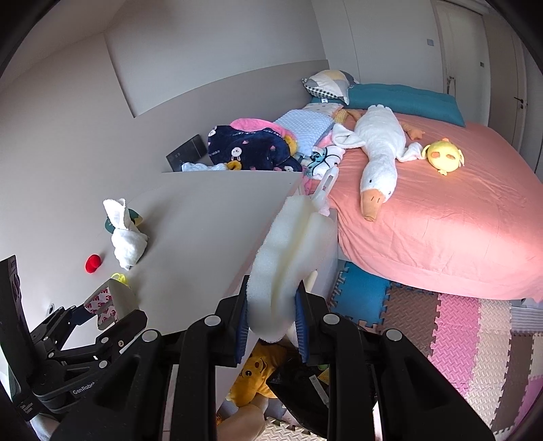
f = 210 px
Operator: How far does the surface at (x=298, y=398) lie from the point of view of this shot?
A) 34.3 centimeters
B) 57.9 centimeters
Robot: B
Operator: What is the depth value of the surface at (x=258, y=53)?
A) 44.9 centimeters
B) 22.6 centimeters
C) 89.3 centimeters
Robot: C
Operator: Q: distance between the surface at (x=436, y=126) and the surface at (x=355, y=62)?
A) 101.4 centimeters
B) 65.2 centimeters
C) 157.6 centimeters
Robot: C
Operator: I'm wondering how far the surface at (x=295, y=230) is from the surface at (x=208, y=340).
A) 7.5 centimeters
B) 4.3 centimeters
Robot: A
